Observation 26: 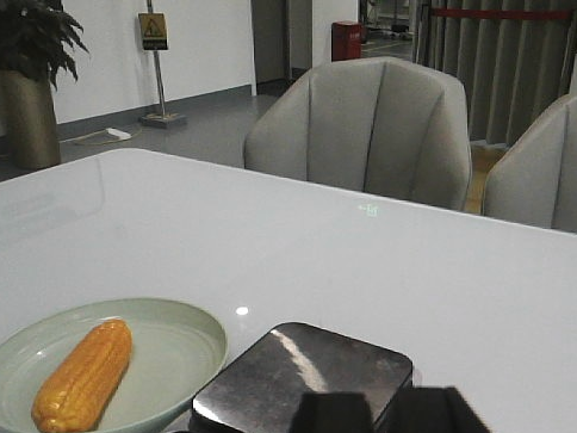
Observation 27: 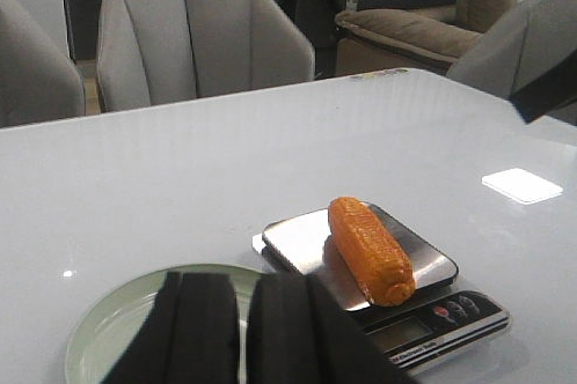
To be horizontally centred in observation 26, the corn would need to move right.
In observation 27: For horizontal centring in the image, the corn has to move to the left.
